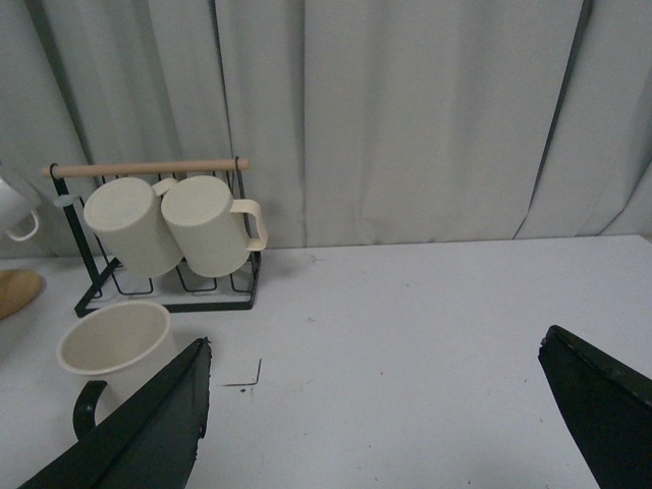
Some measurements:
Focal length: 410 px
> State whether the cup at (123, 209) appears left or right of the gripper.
Left.
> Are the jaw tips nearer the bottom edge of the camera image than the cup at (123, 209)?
Yes.
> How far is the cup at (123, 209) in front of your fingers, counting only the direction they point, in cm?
31.1 centimeters.
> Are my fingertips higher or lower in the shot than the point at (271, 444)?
Higher.
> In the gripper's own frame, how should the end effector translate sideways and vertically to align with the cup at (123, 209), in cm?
22.2 centimeters to the left, then 10.6 centimeters down.
